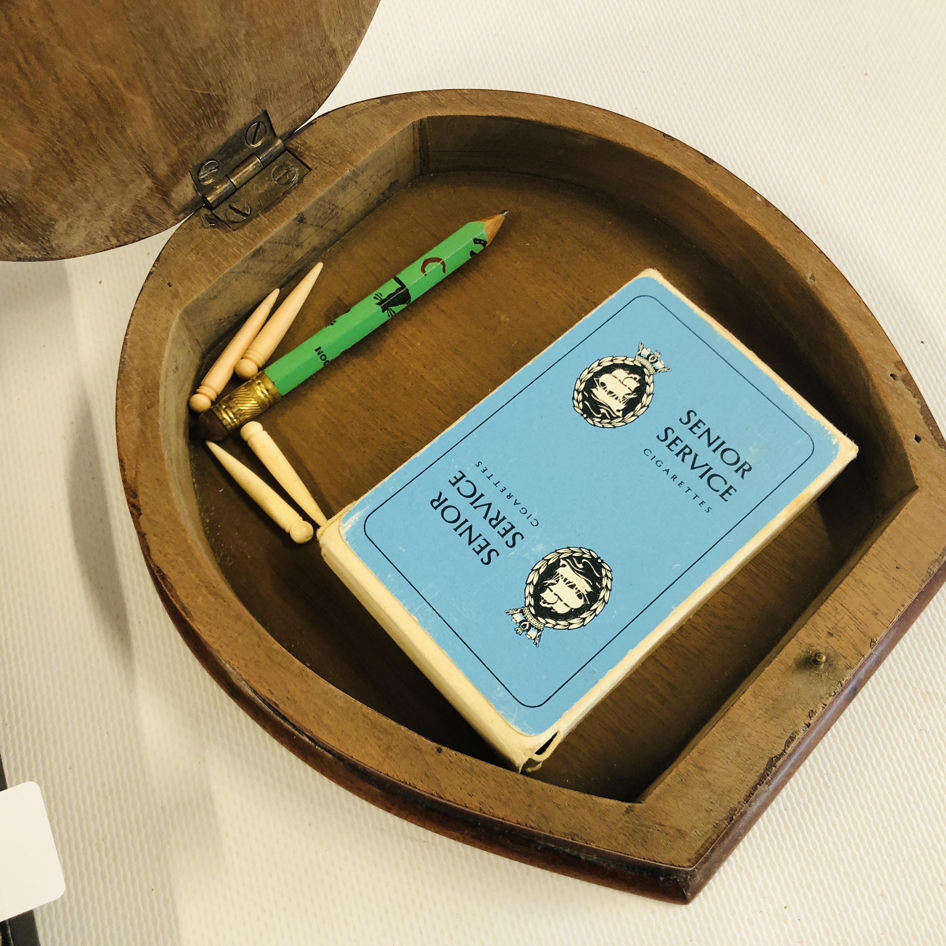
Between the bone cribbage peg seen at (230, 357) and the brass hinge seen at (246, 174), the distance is 1.7 inches.
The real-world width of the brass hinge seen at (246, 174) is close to 1.0 inches.
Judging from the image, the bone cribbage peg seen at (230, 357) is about 1.4 inches long.
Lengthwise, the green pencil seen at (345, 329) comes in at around 3.5 inches.
